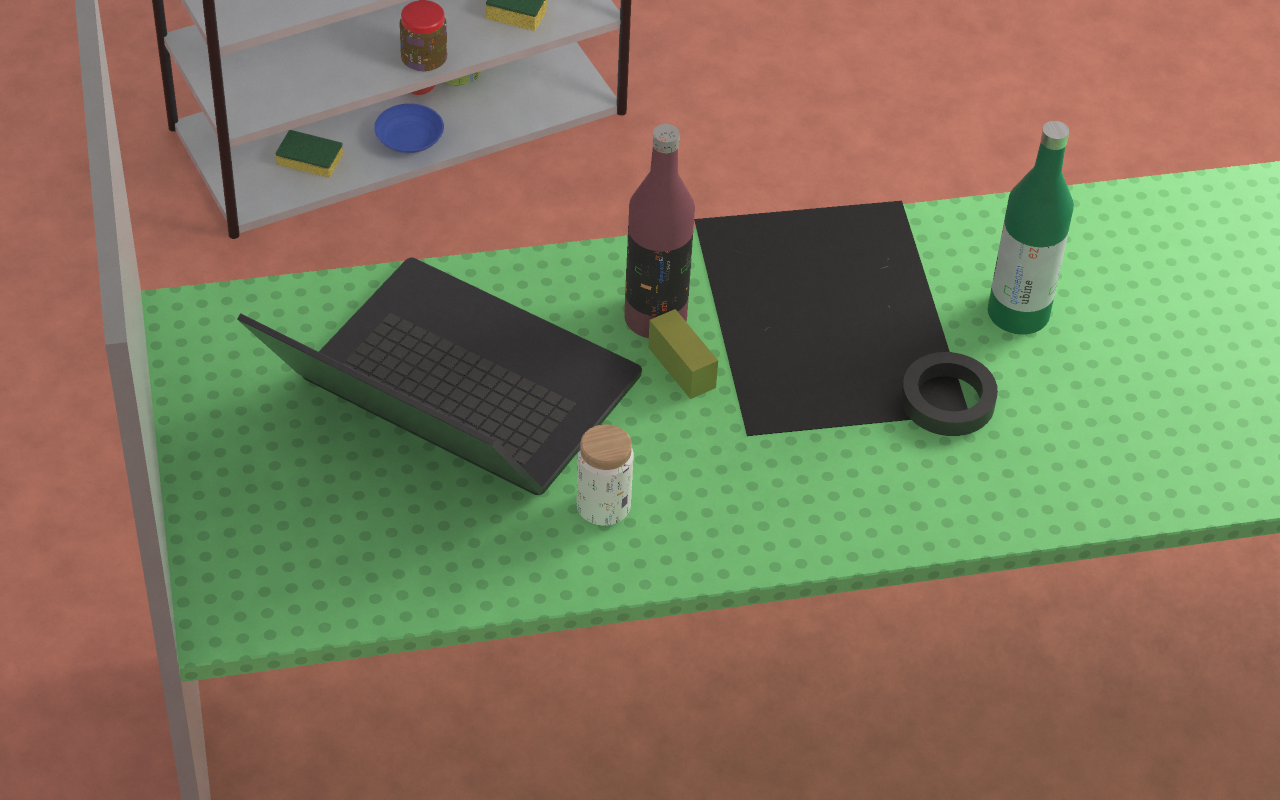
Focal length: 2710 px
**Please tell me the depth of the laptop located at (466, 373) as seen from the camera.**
~318 centimetres

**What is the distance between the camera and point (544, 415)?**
~315 centimetres

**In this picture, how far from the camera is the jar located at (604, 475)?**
~298 centimetres

